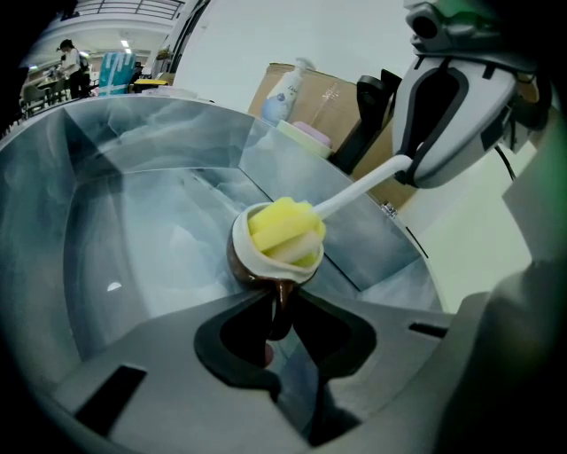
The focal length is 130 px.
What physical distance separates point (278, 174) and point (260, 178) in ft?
0.174

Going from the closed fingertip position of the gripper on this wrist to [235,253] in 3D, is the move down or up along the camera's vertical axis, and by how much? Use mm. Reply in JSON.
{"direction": "up", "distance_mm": 28}

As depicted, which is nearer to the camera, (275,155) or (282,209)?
(282,209)

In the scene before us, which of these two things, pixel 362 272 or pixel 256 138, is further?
pixel 256 138

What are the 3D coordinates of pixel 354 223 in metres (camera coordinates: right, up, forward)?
(0.116, 0.002, 0.200)

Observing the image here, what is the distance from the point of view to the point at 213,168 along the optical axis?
27.5 cm

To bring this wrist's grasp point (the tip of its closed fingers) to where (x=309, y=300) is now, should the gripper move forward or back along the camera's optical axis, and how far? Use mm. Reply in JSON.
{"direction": "back", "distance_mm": 30}

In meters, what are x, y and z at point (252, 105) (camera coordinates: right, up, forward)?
(-0.116, 0.465, 0.411)

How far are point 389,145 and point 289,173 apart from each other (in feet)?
0.796

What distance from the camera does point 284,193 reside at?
268 millimetres

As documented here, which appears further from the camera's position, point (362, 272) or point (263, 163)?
point (263, 163)

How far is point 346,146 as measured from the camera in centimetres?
20.7

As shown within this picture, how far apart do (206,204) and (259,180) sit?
143mm

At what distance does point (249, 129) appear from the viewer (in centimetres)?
26.1

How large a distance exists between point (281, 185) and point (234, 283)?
0.201 m

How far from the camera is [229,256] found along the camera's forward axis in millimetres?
120

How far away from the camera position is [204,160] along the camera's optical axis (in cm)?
24.3

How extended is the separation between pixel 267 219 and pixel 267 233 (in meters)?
0.014

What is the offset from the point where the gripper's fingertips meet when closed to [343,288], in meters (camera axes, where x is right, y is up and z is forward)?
(0.101, -0.063, 0.106)

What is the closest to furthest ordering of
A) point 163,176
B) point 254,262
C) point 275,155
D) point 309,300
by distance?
point 309,300, point 254,262, point 163,176, point 275,155

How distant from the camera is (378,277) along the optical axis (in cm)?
19.7

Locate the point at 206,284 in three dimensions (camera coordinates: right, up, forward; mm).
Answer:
(-79, -62, 121)

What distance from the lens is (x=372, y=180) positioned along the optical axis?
0.080 meters

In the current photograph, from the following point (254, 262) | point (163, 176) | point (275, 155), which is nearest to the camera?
point (254, 262)

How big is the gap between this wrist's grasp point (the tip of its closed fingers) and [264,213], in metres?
0.070

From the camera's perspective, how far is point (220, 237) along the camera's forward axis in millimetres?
169

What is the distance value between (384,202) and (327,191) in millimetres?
114
